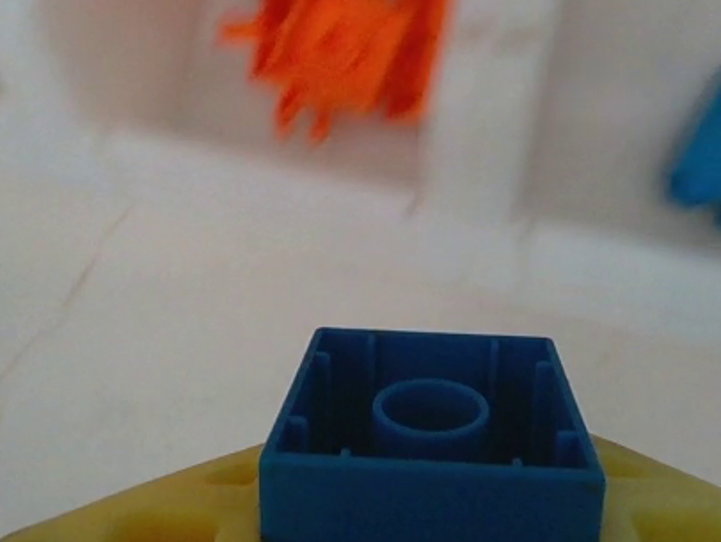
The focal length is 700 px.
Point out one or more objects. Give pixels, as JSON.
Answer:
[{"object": "blue brick", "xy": [425, 459]}]

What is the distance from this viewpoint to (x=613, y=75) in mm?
205

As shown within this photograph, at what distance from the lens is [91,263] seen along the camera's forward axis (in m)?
0.254

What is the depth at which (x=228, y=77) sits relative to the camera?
235 mm

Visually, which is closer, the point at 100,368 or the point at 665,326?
the point at 665,326

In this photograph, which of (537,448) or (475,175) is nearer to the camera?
(537,448)

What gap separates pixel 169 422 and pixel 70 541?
0.184 metres

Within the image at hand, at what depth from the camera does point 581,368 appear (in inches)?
8.33

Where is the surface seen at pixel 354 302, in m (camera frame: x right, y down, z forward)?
(-0.002, 0.010, 0.230)

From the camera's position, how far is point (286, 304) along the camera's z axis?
23.6 centimetres

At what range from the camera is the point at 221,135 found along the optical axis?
0.236 metres

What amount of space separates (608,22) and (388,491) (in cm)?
18.5

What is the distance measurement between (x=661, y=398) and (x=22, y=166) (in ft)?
0.680

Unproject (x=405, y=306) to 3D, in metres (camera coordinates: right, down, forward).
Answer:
(0.015, 0.011, 0.225)

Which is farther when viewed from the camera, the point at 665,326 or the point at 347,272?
the point at 347,272

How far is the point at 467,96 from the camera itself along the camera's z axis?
0.141 meters

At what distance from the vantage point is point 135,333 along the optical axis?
0.250 meters

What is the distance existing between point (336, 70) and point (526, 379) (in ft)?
0.411
